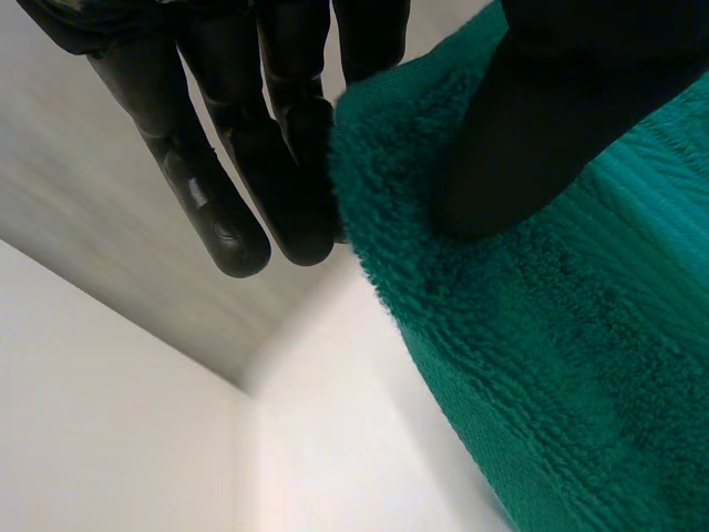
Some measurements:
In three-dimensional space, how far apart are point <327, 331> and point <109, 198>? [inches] 13.1 in
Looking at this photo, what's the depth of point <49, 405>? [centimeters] 39.8 cm
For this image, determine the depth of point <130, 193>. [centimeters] 56.2 cm
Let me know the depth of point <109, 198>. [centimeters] 55.9 cm
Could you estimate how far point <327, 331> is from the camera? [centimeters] 58.2 cm
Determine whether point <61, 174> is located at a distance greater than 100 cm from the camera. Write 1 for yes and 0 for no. 0
